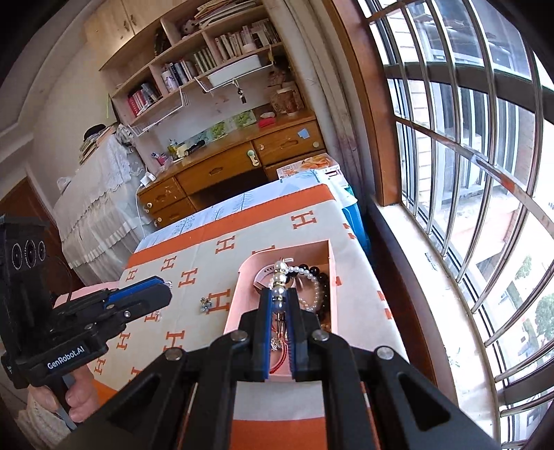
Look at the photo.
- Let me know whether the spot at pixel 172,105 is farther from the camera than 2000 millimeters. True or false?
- False.
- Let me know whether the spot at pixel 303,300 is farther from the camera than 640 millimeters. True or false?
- False.
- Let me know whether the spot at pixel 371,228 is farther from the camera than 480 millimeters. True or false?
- True.
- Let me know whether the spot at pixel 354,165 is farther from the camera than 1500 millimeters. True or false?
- False.
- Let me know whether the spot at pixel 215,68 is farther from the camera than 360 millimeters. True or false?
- True.
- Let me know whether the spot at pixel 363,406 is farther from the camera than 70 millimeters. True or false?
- False.
